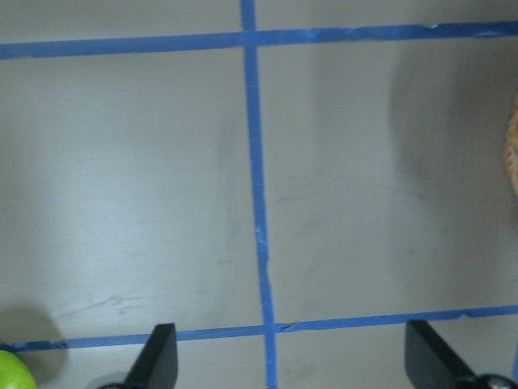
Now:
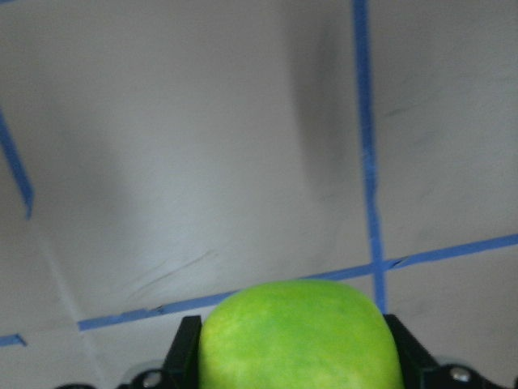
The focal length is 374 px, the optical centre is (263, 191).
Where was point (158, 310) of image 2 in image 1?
[61, 344]
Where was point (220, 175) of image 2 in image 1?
[127, 231]
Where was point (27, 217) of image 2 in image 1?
out of view
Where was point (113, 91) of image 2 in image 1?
[36, 147]
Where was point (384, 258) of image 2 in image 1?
[275, 321]
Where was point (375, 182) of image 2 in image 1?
[268, 255]
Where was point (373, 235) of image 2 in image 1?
[264, 300]
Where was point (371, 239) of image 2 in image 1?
[262, 304]
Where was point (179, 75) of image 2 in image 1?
[96, 142]
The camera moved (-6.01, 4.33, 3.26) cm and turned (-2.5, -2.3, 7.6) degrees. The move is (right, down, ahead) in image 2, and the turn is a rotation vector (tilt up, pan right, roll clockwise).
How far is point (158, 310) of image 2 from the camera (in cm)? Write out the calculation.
In image 1: (61, 344)
Lens distortion: small
Corrected for the turn = (61, 344) rotated by (2.5, 2.3, -7.6) degrees = (103, 346)
Shift in x = 103 - 158 = -55 px
Pixels from centre = 103 - 263 = -160 px
Depth = (focal length * move right - pixels from centre * move ahead) / shift = (374 * (-6.01) - (-160) * 3.26) / (-55) = (-2247.74 - (-521.6)) / (-55) = -1726.14 / (-55) = 31.4 cm
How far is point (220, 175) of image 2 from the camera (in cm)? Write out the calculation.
In image 1: (127, 231)
Lens distortion: small
Corrected for the turn = (127, 231) rotated by (2.5, 2.3, -7.6) degrees = (150, 230)
Shift in x = 150 - 220 = -70 px
Pixels from centre = 150 - 263 = -113 px
Depth = (focal length * move right - pixels from centre * move ahead) / shift = (374 * (-6.01) - (-113) * 3.26) / (-70) = (-2247.74 - (-368.38)) / (-70) = -1879.36 / (-70) = 26.8 cm
